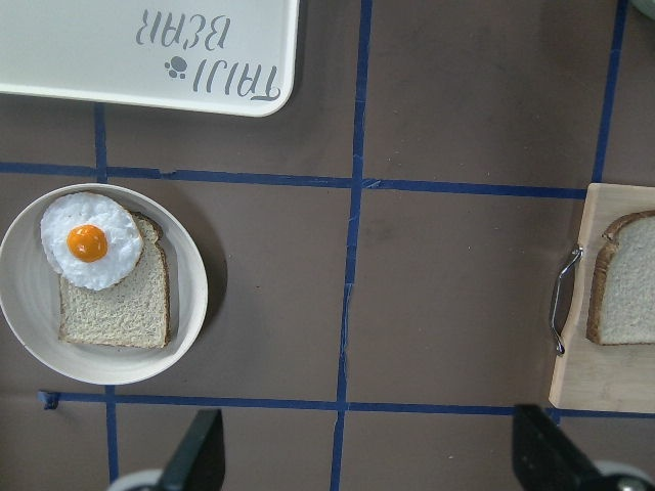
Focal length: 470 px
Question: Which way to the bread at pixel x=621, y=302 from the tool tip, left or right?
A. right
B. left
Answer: A

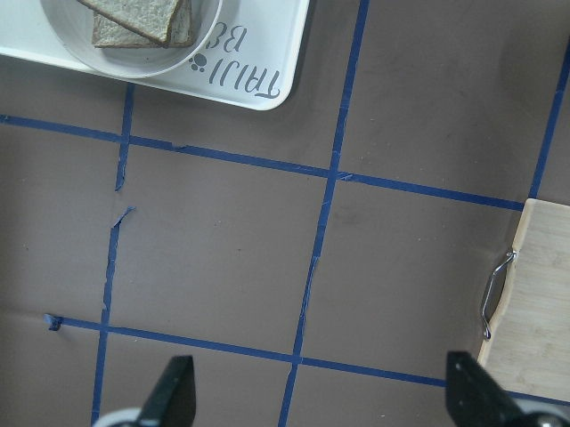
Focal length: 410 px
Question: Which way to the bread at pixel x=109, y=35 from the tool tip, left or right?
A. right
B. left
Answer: B

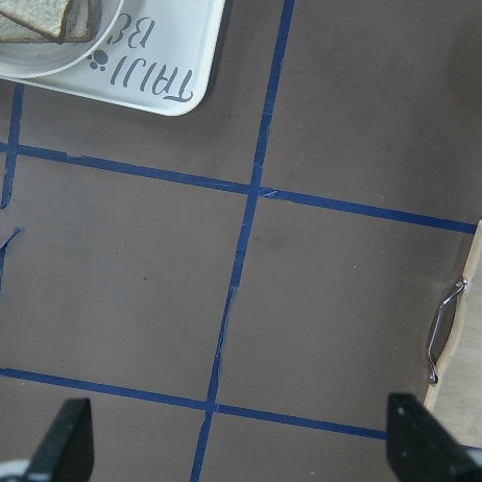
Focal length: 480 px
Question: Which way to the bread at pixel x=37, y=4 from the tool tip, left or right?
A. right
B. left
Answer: B

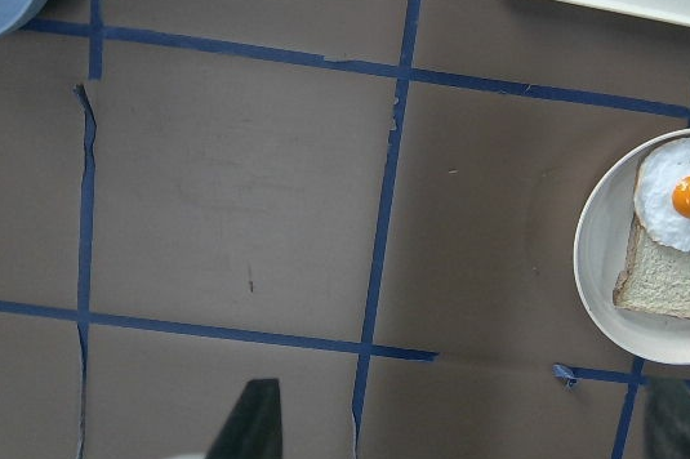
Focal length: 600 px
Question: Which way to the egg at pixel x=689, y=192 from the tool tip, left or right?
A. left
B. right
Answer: B

